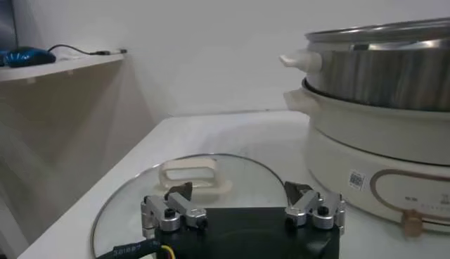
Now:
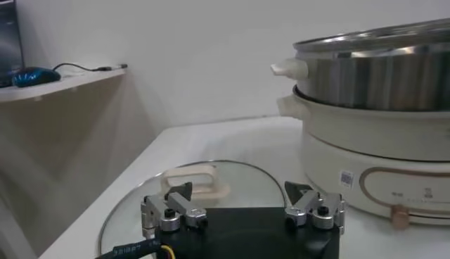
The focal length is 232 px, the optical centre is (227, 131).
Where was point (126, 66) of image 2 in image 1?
[126, 51]
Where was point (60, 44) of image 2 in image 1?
[56, 25]
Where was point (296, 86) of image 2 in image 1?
[305, 80]
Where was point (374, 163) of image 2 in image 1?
[388, 165]
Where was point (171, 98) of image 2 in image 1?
[172, 86]
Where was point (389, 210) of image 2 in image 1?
[400, 215]
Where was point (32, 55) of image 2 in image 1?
[26, 35]
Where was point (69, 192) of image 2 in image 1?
[64, 179]
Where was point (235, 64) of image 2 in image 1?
[240, 54]
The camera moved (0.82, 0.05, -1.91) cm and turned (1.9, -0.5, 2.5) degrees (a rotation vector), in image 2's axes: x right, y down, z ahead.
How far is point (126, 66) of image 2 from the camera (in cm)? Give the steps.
Match in image 1: (126, 51)
Lens distortion: small
Without the rotation = (126, 51) rotated by (-1.9, 0.5, -2.5) degrees = (126, 64)
Shift in y = 64 − 66 = -2 px, too small to triangulate
Estimated depth ≈ 71.0 cm
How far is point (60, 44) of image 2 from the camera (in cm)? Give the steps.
Match in image 1: (56, 25)
Lens distortion: small
Without the rotation = (56, 25) rotated by (-1.9, 0.5, -2.5) degrees = (57, 42)
Shift in x = 57 − 60 = -3 px, too small to triangulate
Estimated depth ≈ 70.6 cm
